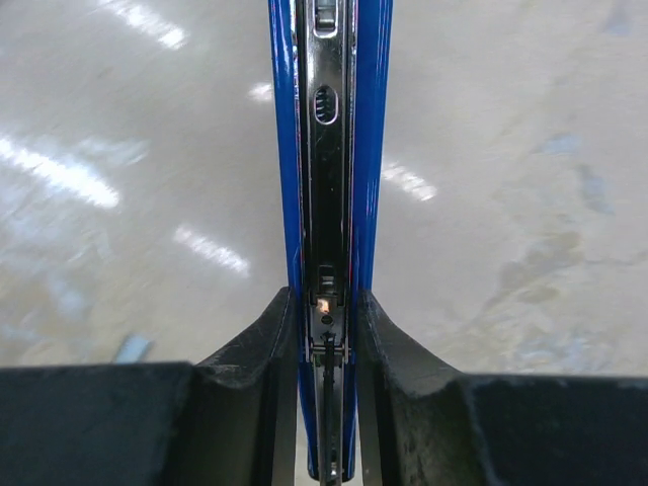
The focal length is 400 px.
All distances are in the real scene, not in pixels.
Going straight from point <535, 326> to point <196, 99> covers 25.3 centimeters.
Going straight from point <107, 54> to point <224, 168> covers 7.5 centimeters.
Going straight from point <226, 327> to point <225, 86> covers 13.4 centimeters.
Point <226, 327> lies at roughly 23.7 centimeters from the camera.
